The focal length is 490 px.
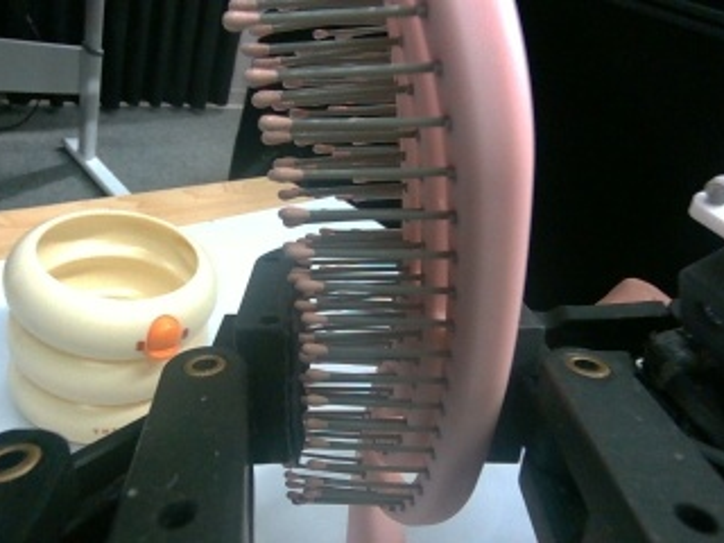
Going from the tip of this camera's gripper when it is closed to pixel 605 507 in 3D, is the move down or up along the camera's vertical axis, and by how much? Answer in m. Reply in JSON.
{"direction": "down", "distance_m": 0.018}

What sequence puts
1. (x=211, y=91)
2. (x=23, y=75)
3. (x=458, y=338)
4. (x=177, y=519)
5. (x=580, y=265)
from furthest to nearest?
(x=211, y=91)
(x=23, y=75)
(x=580, y=265)
(x=458, y=338)
(x=177, y=519)

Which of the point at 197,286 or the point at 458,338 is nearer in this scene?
the point at 458,338

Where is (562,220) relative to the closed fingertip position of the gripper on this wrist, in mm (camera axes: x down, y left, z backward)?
(-112, -409, -932)

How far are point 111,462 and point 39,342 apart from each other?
19.3 centimetres

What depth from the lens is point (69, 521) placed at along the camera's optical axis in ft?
0.184

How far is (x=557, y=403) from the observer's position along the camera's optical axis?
0.070 meters

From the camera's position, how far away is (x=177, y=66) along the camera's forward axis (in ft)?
7.219

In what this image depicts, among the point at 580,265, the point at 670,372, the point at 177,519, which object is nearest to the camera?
the point at 177,519

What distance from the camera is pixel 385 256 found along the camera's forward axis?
7.5 centimetres

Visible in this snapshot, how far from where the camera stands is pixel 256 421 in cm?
8.2

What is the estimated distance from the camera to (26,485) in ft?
0.166

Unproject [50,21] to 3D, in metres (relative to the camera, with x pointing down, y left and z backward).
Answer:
(-0.861, 1.069, -1.593)

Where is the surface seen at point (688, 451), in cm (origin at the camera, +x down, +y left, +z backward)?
(2.1, -3.8, -6.0)

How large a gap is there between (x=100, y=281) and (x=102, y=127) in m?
1.977

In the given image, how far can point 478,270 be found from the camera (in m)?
0.067

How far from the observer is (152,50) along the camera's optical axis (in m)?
2.066

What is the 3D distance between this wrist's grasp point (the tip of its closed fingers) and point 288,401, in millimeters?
37

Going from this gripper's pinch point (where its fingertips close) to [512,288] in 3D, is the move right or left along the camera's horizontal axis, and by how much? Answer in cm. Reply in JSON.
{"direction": "right", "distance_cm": 2.0}

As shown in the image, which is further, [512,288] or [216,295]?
[216,295]

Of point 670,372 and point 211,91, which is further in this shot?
point 211,91

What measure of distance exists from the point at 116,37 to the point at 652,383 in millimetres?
2301

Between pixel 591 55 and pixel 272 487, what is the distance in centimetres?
98.4

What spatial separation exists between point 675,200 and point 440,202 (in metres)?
0.991

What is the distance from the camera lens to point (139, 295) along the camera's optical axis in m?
0.283

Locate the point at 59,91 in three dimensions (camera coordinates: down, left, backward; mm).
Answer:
(-579, 970, -1493)
